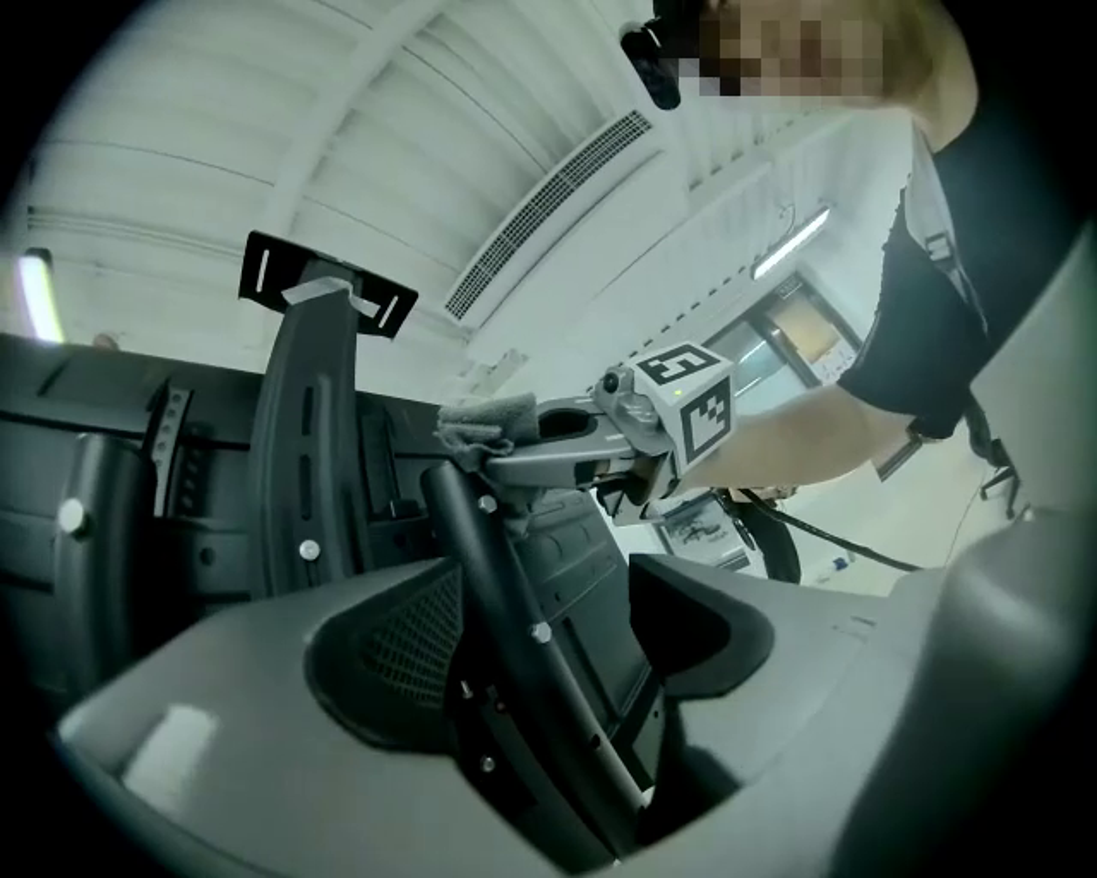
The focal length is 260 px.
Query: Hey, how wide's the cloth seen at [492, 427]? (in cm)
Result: Something like 3.5 centimeters.
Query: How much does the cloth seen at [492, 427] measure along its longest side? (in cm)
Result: Estimated 6.5 centimeters.
